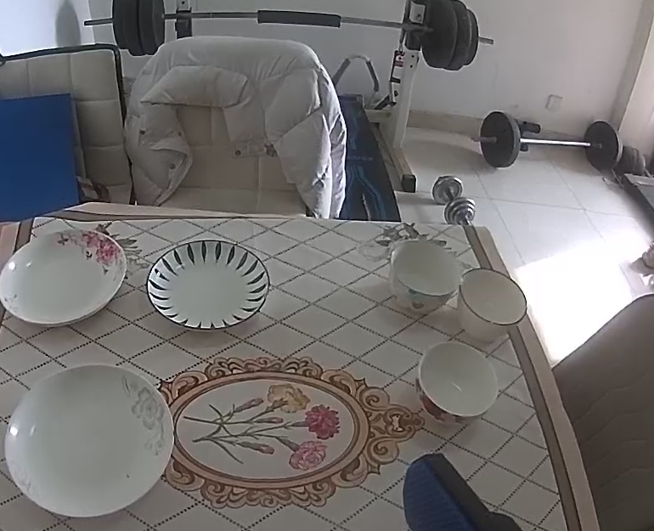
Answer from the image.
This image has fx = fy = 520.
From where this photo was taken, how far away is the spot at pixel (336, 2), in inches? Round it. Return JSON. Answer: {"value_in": 91}
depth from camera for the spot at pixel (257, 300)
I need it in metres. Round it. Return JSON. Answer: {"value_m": 0.76}
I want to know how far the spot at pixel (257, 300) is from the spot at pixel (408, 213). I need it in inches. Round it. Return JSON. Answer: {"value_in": 60}
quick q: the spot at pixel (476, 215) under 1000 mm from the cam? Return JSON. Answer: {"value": false}
